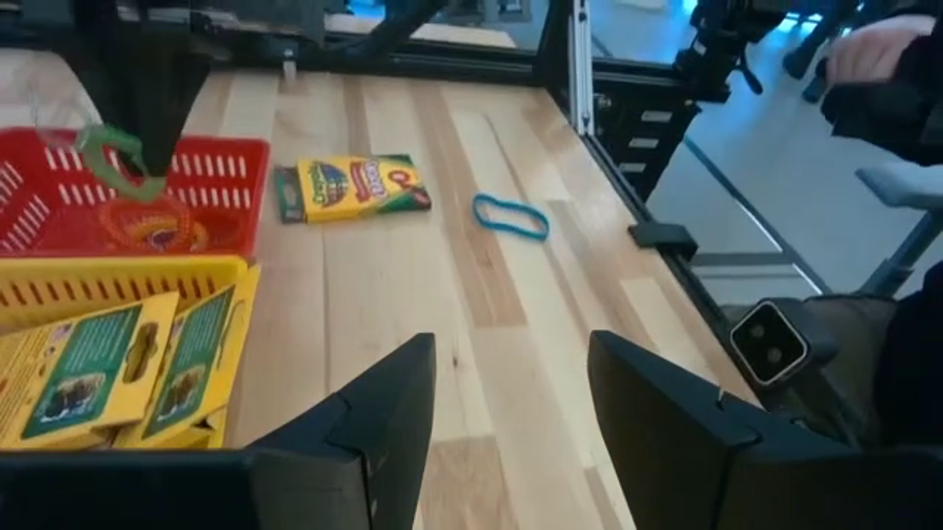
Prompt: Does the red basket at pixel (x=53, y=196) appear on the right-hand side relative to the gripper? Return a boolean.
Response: false

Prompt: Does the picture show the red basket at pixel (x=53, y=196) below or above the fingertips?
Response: In the picture, the red basket at pixel (x=53, y=196) is above the fingertips.

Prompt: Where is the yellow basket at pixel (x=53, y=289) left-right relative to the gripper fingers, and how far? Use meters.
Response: Probably 0.219 meters left.

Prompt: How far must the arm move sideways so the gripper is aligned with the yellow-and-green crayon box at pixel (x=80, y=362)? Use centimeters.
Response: 18.8 centimeters left, roughly.

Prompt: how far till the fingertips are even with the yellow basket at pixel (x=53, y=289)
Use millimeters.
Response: The yellow basket at pixel (x=53, y=289): 119 millimeters.

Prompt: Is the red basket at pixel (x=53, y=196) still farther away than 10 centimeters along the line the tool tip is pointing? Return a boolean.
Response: true

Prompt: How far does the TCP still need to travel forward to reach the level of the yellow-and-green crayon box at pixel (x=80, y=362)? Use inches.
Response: Still 3.5 inches.

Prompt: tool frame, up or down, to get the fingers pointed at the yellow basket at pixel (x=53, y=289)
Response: It's down in the gripper's frame.

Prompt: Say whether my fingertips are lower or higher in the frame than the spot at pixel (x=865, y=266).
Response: The fingertips are lower in the frame.

